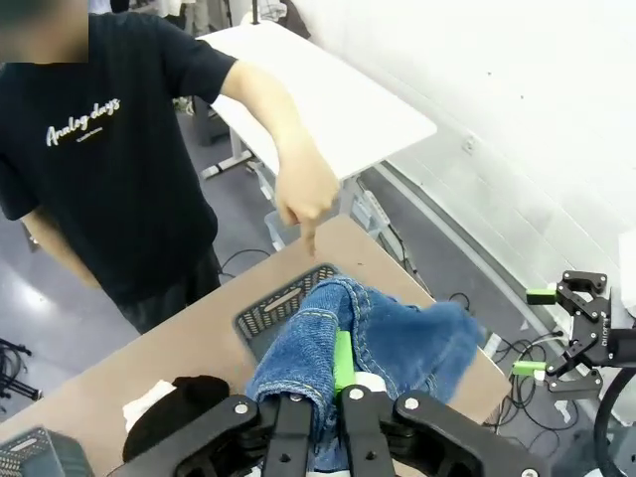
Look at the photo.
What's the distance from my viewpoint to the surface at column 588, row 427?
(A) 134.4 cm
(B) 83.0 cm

A

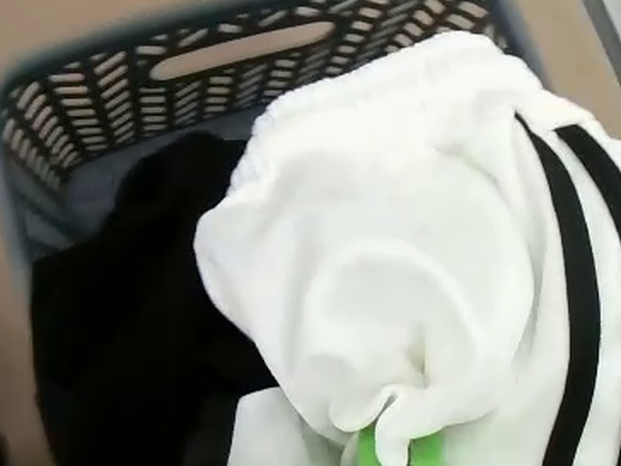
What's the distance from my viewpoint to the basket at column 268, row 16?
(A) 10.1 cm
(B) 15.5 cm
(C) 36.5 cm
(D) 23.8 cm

D

